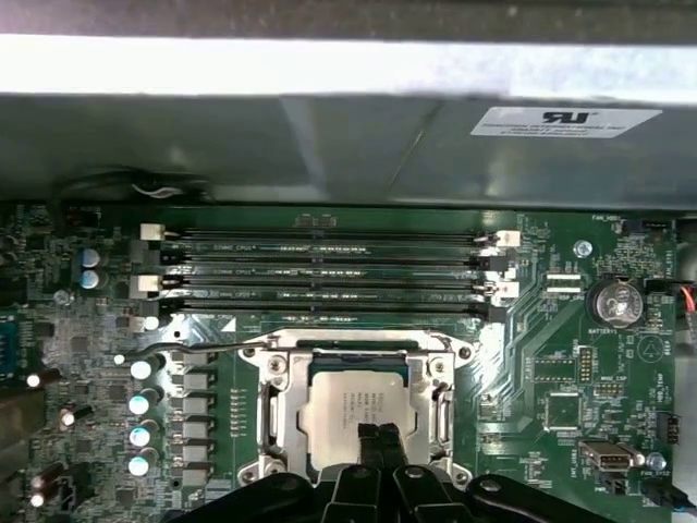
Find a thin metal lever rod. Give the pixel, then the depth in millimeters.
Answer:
(208,347), 185 millimeters

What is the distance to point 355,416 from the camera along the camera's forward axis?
0.593 feet

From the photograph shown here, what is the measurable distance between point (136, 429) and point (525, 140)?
18.1 centimetres

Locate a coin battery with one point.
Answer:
(618, 302)

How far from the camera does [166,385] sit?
18.8 centimetres

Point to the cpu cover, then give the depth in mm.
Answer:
(281,406), 182 mm

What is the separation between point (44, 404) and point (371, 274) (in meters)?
0.15

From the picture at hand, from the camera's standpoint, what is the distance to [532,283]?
19.1 cm

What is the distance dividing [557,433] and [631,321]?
5.9 centimetres

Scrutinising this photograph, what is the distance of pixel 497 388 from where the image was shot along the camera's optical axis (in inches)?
7.50

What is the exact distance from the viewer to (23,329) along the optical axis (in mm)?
187

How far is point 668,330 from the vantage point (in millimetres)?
192

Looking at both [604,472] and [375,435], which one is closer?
[375,435]

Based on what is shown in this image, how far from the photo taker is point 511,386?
19.1cm

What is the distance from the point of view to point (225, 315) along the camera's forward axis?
0.19 meters

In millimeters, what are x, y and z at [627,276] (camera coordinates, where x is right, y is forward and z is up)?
(125, 191, -4)

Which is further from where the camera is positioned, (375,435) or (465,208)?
(465,208)

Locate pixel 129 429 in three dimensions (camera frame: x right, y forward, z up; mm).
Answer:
(-96, 188, -71)

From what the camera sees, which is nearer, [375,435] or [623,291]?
[375,435]

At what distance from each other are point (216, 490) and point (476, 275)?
0.487 ft
